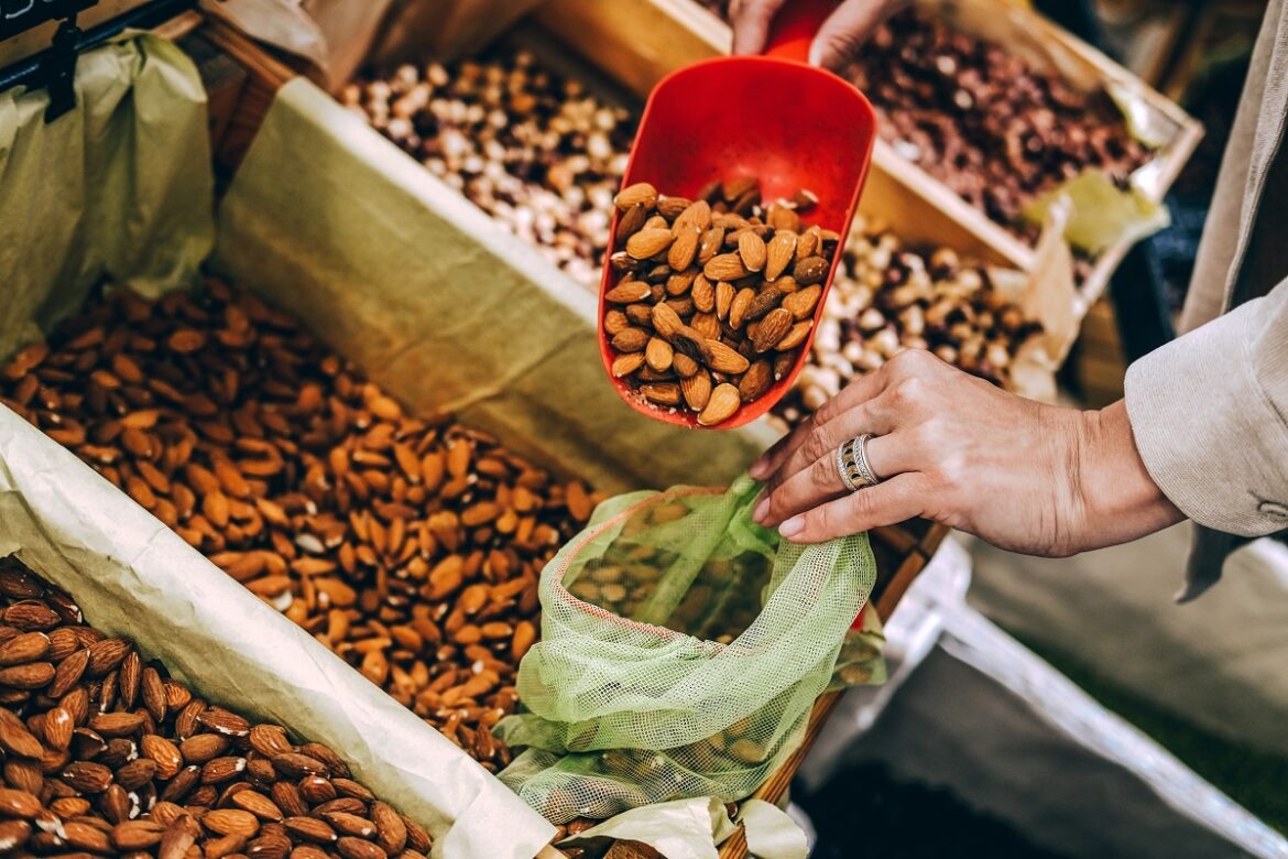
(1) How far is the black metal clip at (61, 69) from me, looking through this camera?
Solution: About 0.790 metres.
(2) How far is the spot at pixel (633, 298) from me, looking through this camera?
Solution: About 0.767 metres.
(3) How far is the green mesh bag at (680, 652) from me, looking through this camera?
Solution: About 0.714 metres.
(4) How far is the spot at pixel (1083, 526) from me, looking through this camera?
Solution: About 0.684 metres.
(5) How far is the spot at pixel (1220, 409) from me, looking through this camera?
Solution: About 0.654 metres.
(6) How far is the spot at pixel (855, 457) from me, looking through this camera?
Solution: About 0.704 metres.
